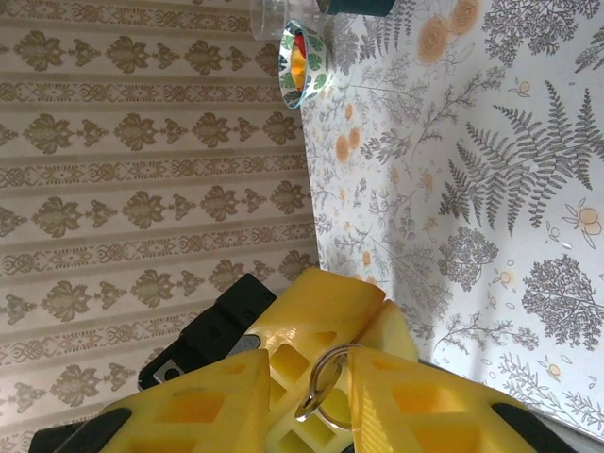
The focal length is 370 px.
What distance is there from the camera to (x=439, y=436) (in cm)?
5.8

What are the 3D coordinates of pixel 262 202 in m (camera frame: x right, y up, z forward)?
(-0.082, 0.047, 0.733)

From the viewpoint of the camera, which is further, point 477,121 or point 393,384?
point 477,121

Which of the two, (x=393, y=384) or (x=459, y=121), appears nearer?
(x=393, y=384)

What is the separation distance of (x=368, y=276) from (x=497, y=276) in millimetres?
221

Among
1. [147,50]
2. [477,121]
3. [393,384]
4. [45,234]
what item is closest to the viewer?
[393,384]

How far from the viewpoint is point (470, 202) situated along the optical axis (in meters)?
0.32

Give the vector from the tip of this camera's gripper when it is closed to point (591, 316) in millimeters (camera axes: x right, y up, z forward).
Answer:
(185, -23, 142)

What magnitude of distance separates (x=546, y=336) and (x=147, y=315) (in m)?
0.61

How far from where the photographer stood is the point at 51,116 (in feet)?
2.05

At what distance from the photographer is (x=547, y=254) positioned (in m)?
0.26

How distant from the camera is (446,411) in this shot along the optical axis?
0.228ft

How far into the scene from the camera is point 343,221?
56.5cm

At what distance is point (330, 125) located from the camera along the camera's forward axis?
0.57 m

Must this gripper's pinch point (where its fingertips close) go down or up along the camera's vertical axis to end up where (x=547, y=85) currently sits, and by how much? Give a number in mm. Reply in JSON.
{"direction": "up", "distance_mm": 130}

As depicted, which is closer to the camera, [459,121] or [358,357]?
[358,357]

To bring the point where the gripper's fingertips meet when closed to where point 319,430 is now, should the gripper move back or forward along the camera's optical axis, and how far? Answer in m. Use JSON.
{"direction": "forward", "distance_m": 0.026}

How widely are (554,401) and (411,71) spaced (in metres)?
0.32

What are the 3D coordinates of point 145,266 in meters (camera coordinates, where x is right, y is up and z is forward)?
(-0.285, -0.073, 0.661)

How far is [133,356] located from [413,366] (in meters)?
0.69

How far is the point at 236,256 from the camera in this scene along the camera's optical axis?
2.335ft

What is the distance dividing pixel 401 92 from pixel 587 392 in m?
0.31

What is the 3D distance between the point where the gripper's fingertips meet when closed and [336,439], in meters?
0.04

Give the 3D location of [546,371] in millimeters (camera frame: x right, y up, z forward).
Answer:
(179, -107, 269)

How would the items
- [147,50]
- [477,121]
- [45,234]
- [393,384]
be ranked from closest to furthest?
1. [393,384]
2. [477,121]
3. [45,234]
4. [147,50]

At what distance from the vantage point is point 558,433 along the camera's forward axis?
10.35 inches

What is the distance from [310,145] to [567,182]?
1.513 feet
